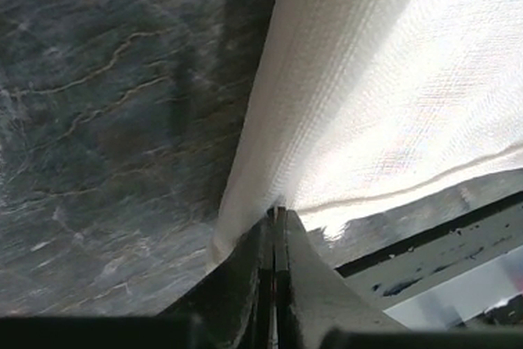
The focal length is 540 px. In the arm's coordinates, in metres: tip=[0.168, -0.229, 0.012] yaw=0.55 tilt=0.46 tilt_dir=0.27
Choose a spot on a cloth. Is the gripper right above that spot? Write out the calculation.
Cloth: at (496, 6)
Where the gripper would land: (264, 202)
Offset right in the image ~ 0.057 m
Offset up in the image ~ 0.052 m
Image right, in the arm's axes = (cos(yaw), sin(yaw)) = (cos(0.55), sin(0.55)) = (0.853, 0.523)
Image up, in the arm's axes = (-sin(yaw), cos(yaw)) = (-0.523, 0.853)
Move = offset right * image right + offset up * image up = 0.057 * (0.853, 0.523) + 0.052 * (-0.523, 0.853) = (0.021, 0.074) m
Goal = tip + move = (0.168, -0.229) + (0.021, 0.074) = (0.189, -0.155) m
Distance to move = sqrt(0.021**2 + 0.074**2) = 0.077 m
Lined up (within 0.02 m)? 0.077 >= 0.02, so no
